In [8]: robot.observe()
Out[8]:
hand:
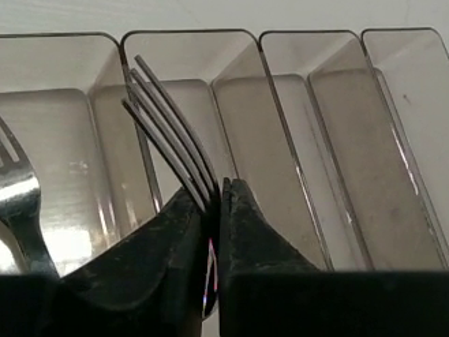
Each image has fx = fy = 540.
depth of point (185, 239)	10.1 centimeters
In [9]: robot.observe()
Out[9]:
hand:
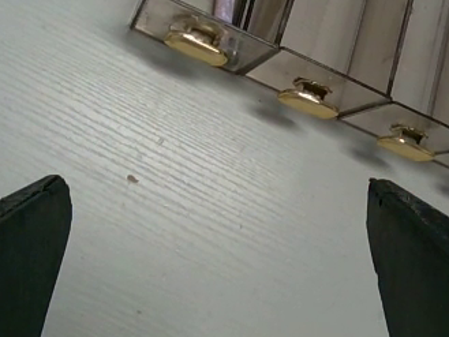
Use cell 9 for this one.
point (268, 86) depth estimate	35.7 centimeters
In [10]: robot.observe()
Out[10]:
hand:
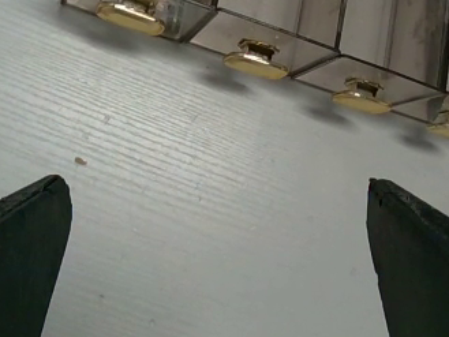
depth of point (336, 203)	37.6 centimeters
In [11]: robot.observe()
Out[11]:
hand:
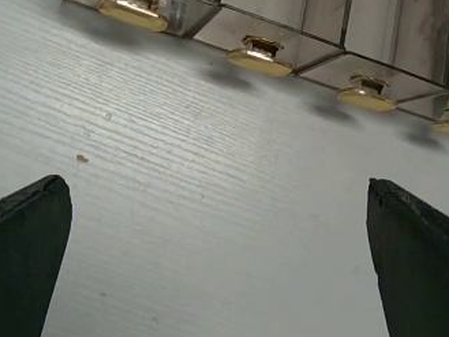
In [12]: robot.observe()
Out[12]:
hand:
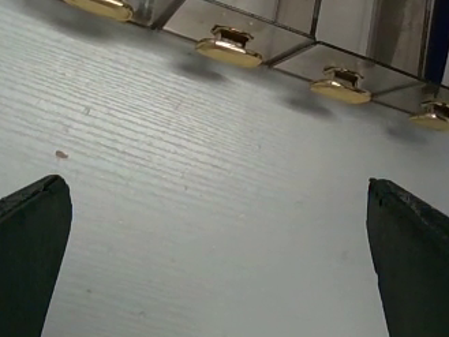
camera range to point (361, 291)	37.7 centimeters
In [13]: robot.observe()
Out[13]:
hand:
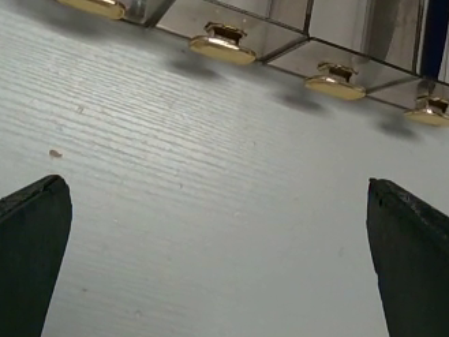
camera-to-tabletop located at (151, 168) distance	32.9 centimeters
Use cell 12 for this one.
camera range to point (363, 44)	38.8 centimeters
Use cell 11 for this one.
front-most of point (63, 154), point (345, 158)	point (63, 154)
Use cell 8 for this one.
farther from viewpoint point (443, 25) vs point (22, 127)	point (443, 25)
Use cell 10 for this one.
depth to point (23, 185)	30.6 centimeters
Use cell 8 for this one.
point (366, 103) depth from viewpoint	33.8 centimeters
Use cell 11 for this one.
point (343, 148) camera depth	37.6 centimeters
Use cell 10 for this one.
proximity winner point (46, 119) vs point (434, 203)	point (46, 119)
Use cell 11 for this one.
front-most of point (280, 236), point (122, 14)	point (122, 14)
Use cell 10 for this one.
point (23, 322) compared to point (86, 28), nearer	point (23, 322)
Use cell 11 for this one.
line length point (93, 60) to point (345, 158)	18.3 centimeters
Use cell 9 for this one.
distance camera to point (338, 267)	37.5 centimeters
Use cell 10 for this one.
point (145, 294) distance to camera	32.7 centimeters
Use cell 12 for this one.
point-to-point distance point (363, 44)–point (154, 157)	17.8 centimeters
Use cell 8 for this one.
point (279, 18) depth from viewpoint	38.4 centimeters
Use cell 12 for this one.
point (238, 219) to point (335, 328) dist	10.2 centimeters
